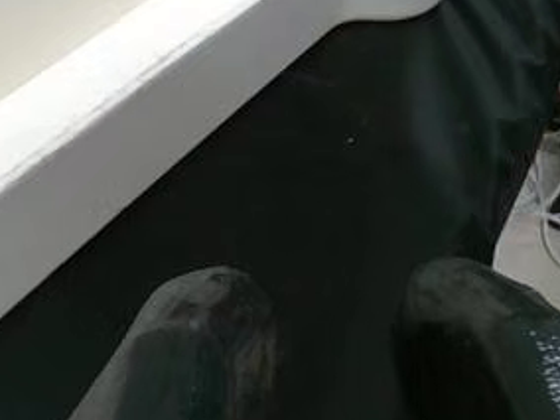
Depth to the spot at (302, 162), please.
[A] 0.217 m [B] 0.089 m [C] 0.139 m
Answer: A
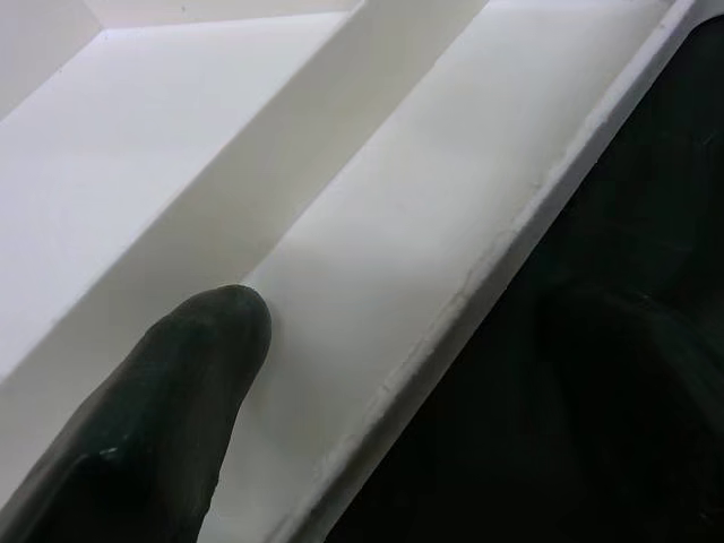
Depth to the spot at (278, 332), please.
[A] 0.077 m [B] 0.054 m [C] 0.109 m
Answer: C
